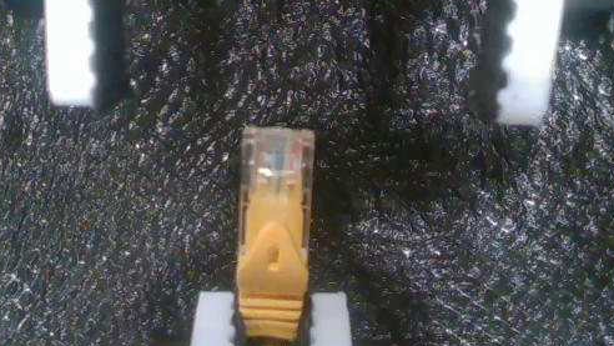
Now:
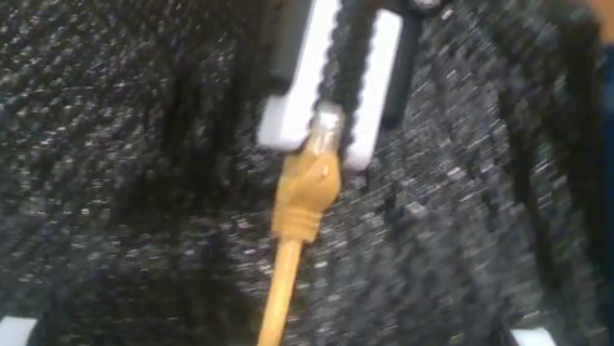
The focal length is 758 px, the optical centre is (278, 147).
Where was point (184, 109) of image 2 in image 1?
out of view
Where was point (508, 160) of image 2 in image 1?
out of view
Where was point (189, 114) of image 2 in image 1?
out of view
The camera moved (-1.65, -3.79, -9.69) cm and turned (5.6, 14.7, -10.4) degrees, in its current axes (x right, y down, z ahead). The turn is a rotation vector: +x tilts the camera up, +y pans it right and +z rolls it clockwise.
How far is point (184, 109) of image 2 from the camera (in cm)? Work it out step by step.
Match in image 1: out of view, so can't triangulate
Estimated depth ≈ 48.7 cm
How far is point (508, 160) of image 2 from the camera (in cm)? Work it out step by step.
Match in image 1: out of view, so can't triangulate
Estimated depth ≈ 51.8 cm
